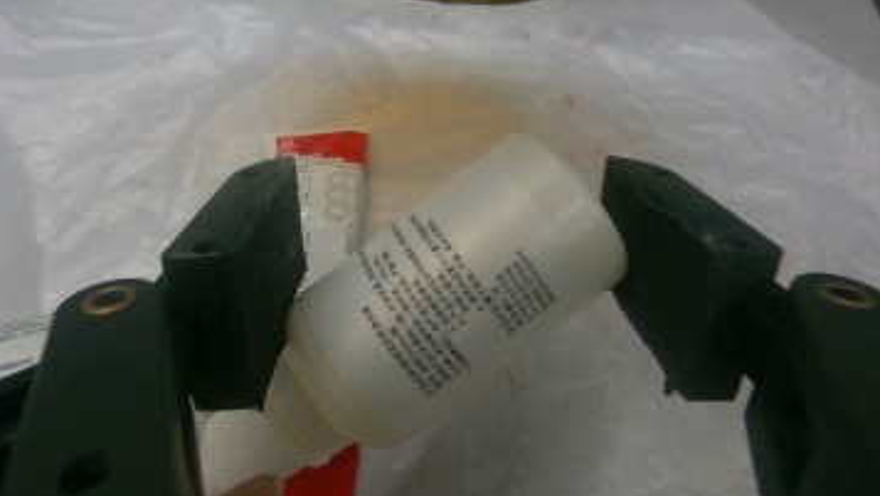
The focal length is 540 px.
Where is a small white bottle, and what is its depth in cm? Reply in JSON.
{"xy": [489, 265], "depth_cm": 8.1}
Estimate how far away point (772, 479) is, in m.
0.066
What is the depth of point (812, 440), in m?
0.060
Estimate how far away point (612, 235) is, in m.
0.086
